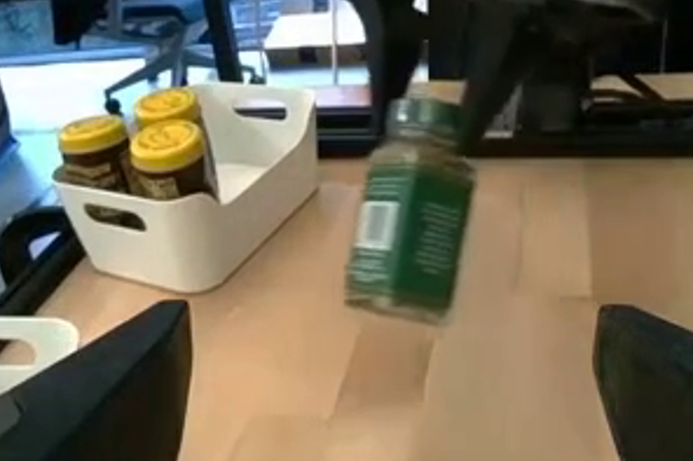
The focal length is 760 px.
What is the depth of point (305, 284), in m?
0.53
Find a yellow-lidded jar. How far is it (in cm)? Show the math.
Pixel: (169, 176)
Edge pixels: (163, 123), (174, 197)
Apparent span = sqrt((174 - 163)^2 + (197 - 123)^2) = 75 px
Physical span ≈ 5.2 cm
Depth = focal length * physical span / apparent span = 760 * 5.2 / 75 = 52.7 cm
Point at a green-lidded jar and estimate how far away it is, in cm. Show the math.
Pixel: (420, 179)
Edge pixels: (393, 315), (436, 101)
Apparent span = sqrt((436 - 393)^2 + (315 - 101)^2) = 218 px
Physical span ≈ 10.4 cm
Depth = focal length * physical span / apparent span = 760 * 10.4 / 218 = 36.3 cm
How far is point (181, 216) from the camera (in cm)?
50.4
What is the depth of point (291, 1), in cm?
347.7
